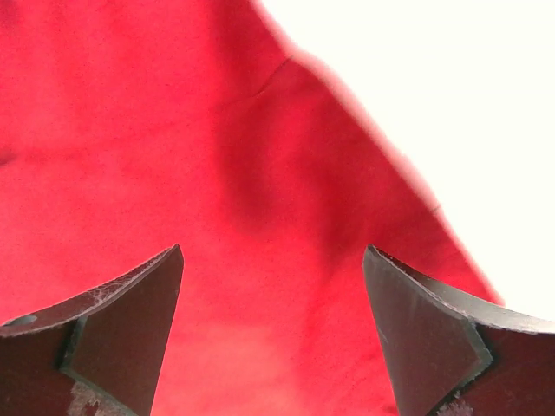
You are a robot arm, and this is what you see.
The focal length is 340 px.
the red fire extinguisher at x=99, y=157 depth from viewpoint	No red fire extinguisher visible
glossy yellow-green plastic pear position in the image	Not in frame
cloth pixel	x=173, y=155
